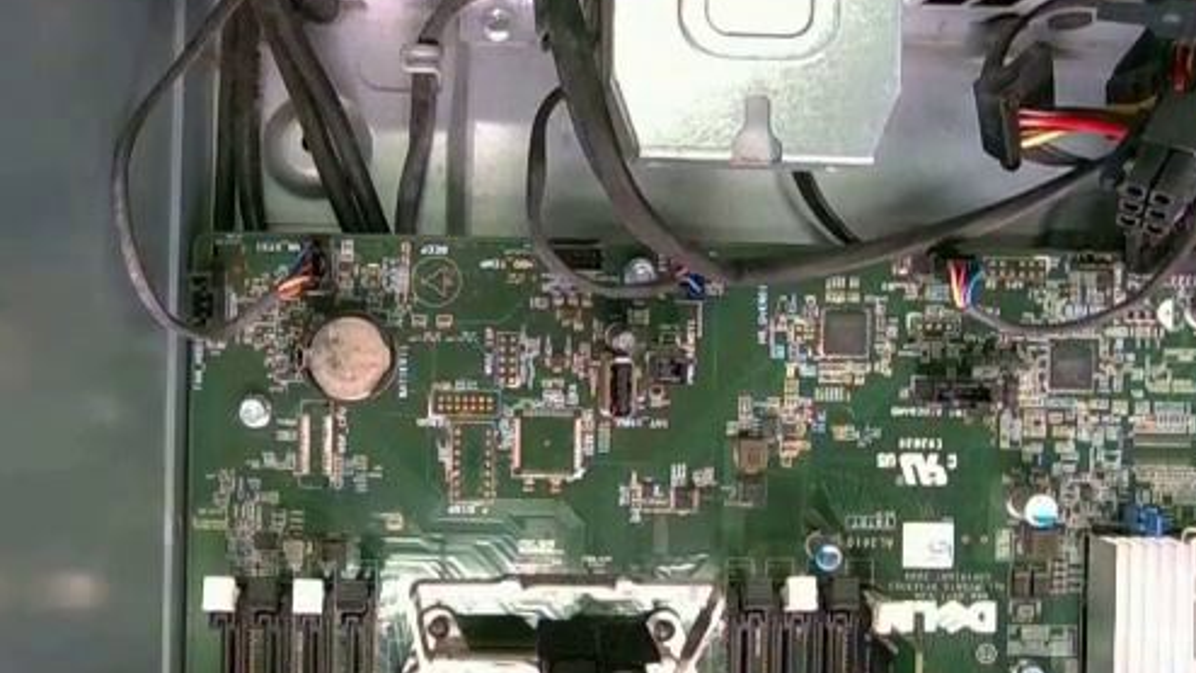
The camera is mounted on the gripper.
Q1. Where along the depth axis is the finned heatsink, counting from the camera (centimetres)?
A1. 23.1 cm

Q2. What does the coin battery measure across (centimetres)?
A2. 2.0 cm

